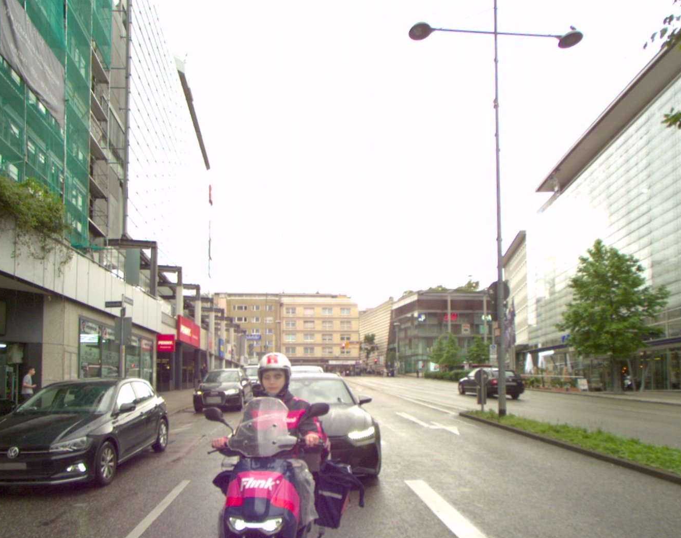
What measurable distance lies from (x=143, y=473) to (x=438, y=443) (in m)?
6.02

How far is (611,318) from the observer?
28.7 m

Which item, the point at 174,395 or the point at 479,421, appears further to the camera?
the point at 174,395

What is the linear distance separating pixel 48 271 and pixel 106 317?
4.35m

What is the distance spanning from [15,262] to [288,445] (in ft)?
38.4

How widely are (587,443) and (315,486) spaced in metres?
7.46

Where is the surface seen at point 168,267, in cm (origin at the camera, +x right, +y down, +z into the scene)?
(-1088, -4, 2904)

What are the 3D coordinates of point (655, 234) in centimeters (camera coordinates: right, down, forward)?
(2338, -200, 4013)

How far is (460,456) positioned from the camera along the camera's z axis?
8.36 meters

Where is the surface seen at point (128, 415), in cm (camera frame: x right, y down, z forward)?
(-321, 216, 645)

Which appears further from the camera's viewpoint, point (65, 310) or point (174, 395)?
point (174, 395)

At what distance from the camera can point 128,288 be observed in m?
19.0

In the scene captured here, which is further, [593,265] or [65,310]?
[593,265]

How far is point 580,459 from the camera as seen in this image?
7.77m

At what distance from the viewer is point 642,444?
9853mm

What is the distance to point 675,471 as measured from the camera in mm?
6432

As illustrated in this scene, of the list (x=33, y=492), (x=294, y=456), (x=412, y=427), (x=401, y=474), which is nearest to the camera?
(x=294, y=456)

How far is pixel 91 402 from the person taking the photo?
311 inches

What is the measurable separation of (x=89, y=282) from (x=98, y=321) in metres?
1.69

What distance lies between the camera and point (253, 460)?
304 cm

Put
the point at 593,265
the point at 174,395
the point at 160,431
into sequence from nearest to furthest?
the point at 160,431 → the point at 174,395 → the point at 593,265

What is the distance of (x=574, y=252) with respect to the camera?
54099 millimetres

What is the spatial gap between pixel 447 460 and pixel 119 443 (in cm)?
546
